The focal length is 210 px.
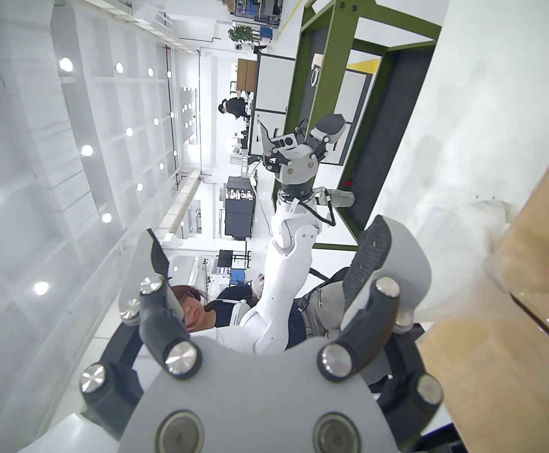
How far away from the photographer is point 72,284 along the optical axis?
3720 mm

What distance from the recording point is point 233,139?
583.6 cm

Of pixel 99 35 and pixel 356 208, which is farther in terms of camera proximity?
pixel 99 35

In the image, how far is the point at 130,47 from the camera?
4337mm

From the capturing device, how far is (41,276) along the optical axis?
315.9cm

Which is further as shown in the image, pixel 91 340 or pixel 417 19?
pixel 91 340

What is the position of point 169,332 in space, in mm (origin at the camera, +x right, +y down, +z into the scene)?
(-31, 37, 65)

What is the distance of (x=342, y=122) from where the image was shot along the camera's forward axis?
0.311 m

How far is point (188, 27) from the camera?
4.984 metres

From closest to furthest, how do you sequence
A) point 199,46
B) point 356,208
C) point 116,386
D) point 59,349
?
1. point 116,386
2. point 356,208
3. point 59,349
4. point 199,46

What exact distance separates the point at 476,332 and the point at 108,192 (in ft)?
18.225

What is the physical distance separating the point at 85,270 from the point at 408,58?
5531 millimetres

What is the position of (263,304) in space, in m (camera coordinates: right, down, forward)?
(-0.006, 0.213, 0.494)

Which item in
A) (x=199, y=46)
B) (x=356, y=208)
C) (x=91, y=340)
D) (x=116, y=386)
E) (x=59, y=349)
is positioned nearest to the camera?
(x=116, y=386)

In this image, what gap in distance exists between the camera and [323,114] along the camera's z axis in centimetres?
46.7

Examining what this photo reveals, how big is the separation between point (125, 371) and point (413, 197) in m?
0.460

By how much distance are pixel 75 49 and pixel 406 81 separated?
5494 mm

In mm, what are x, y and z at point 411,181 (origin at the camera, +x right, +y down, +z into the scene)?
(282, -70, 381)

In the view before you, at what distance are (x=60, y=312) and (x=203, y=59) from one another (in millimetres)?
6586

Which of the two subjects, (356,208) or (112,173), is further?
(112,173)

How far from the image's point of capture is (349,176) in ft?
2.980

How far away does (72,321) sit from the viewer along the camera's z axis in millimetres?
3548

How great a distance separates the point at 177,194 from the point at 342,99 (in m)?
5.829
